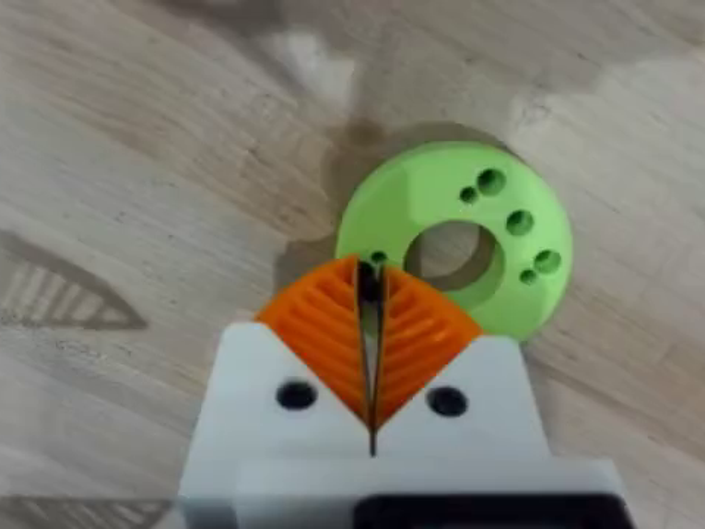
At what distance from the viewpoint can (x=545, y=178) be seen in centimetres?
20.9

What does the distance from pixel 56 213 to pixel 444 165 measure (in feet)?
0.512

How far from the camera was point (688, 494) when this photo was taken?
10.59 inches

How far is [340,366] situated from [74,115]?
0.145m

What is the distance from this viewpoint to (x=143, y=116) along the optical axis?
20.4 cm

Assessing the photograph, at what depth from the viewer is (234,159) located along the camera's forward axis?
20.9cm

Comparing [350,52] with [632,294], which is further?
[632,294]

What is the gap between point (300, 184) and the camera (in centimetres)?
21.2

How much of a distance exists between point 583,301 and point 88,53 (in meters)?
0.219

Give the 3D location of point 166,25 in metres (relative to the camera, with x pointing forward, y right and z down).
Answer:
(0.192, -0.066, -0.085)

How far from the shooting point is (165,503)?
27.7 centimetres

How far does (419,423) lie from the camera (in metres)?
0.117

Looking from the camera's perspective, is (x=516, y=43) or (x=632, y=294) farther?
(x=632, y=294)

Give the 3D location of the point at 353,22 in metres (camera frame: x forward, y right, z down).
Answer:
(0.190, 0.000, -0.086)

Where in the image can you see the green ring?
[458, 243]

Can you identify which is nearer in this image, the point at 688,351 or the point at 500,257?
the point at 500,257

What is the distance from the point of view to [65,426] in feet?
0.853

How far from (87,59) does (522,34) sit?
15.8 centimetres
